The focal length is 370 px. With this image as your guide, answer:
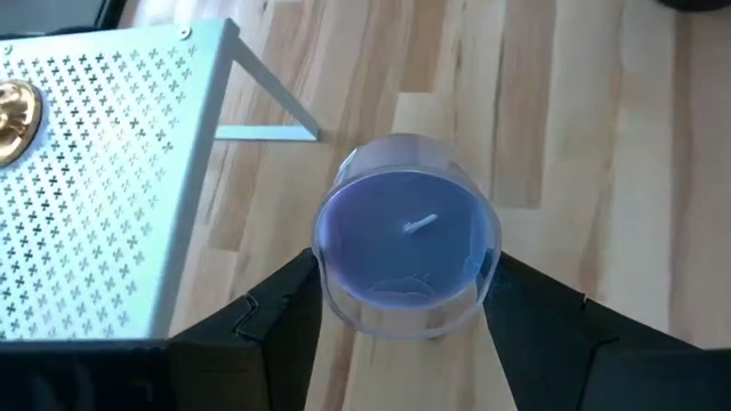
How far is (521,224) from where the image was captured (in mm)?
297

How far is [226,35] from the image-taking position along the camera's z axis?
0.747 feet

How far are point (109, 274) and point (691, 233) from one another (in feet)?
1.25

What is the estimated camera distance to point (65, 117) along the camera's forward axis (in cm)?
24.8

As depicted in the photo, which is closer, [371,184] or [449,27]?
[371,184]

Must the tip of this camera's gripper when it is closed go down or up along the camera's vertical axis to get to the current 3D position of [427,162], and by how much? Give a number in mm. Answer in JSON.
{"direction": "up", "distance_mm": 31}

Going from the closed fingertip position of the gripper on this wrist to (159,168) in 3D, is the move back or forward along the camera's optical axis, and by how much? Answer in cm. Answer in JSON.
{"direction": "forward", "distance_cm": 10.3}

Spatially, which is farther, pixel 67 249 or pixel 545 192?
pixel 545 192

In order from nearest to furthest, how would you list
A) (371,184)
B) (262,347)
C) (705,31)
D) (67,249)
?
1. (262,347)
2. (371,184)
3. (67,249)
4. (705,31)

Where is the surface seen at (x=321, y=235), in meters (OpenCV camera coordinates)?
(-0.012, 0.007, 0.096)

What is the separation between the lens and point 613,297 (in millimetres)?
266

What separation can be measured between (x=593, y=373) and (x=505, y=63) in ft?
1.08

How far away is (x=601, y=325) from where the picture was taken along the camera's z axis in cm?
6.3

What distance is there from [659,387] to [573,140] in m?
0.29

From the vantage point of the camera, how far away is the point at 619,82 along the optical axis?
0.30m

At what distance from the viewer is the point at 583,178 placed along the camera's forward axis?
0.957 ft

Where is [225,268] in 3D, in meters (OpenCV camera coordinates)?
(-0.140, 0.060, 0.363)

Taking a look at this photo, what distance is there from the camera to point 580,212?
0.29m

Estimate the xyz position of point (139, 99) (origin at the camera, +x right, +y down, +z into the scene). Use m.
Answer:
(-0.145, -0.069, 0.233)

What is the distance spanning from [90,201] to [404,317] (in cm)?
21.7

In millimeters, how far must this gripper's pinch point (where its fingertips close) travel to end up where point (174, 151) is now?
168

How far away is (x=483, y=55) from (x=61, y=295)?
1.205 feet

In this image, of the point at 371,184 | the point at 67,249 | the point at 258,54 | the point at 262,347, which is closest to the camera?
the point at 262,347

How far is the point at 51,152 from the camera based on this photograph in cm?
24.3

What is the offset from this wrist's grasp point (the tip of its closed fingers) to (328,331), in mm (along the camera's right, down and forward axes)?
(-44, 88, 210)

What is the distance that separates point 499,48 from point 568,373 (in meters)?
0.34

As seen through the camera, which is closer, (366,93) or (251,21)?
(366,93)
